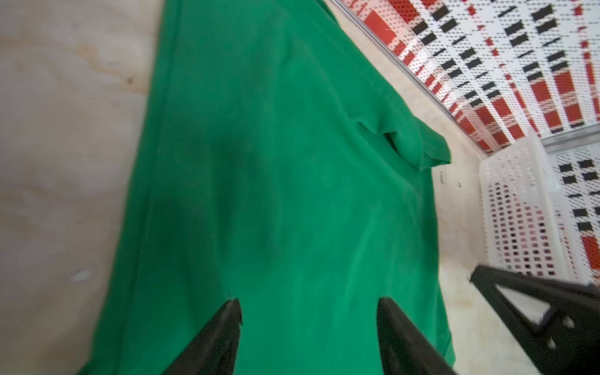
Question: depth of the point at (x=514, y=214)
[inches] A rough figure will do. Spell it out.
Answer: sixteen inches

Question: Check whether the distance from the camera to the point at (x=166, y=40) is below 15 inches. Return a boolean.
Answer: true

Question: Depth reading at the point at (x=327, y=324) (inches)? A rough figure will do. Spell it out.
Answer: seven inches

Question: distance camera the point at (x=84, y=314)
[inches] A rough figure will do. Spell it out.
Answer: four inches

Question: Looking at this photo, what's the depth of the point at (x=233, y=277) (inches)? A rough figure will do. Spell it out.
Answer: six inches

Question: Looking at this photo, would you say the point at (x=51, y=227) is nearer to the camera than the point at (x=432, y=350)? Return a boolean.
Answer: false

